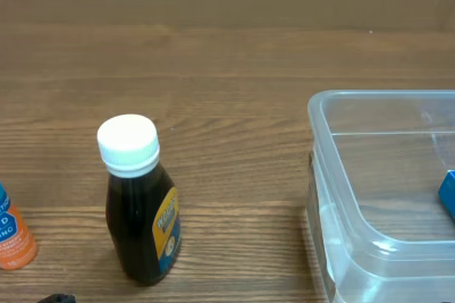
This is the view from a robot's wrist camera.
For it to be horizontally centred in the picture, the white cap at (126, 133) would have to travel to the right.
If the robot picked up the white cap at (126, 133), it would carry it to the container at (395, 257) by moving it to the right in the frame.
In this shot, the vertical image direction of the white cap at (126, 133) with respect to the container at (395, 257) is up.
